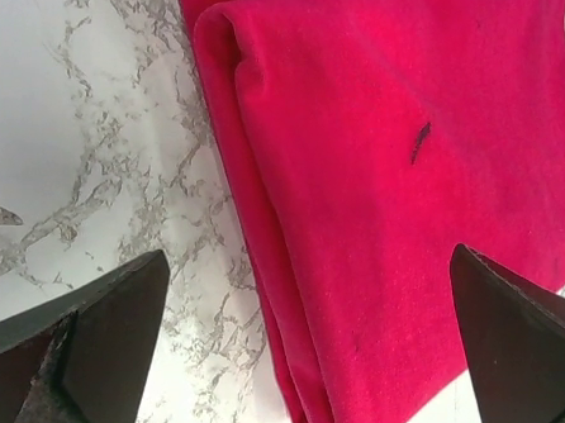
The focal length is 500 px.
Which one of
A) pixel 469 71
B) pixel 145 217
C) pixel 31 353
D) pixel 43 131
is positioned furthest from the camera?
pixel 469 71

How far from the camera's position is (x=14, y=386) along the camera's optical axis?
0.076m

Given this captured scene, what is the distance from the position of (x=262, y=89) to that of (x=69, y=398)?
104 mm

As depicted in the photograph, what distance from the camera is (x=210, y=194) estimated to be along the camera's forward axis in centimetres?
18.9

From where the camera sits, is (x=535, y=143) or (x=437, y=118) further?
(x=535, y=143)

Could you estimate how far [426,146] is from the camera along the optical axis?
0.204 metres

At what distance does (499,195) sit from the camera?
9.24 inches

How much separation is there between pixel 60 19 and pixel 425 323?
170 mm

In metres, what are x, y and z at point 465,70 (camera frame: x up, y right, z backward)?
(0.067, 0.087, -0.228)

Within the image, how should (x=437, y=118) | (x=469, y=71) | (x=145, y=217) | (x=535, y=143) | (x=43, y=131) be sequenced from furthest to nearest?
(x=535, y=143)
(x=469, y=71)
(x=437, y=118)
(x=145, y=217)
(x=43, y=131)

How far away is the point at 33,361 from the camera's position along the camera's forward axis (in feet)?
0.266

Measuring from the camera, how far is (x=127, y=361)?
119mm

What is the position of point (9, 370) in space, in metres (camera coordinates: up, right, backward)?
(-0.023, -0.040, -0.075)

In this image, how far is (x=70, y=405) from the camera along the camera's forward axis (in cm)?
9.3

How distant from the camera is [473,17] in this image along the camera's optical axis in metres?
0.225

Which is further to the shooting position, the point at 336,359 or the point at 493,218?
the point at 493,218

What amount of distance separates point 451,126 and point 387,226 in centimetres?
6.3

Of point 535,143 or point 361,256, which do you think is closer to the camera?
point 361,256

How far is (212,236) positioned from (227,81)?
2.36 inches

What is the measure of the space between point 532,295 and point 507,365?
0.66 inches

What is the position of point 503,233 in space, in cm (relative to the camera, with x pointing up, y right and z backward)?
(-1.1, 10.7, -23.3)

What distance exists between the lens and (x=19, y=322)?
0.094 metres

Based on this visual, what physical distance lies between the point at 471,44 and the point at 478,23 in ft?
0.036
